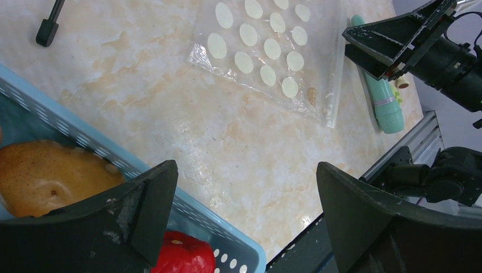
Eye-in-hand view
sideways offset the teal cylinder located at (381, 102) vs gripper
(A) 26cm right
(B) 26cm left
(A) 26cm right

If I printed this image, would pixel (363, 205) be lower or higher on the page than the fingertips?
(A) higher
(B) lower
(B) lower

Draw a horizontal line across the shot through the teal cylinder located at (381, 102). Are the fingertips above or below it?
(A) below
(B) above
(A) below

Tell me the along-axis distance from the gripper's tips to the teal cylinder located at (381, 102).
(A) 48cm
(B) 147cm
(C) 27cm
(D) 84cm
(C) 27cm

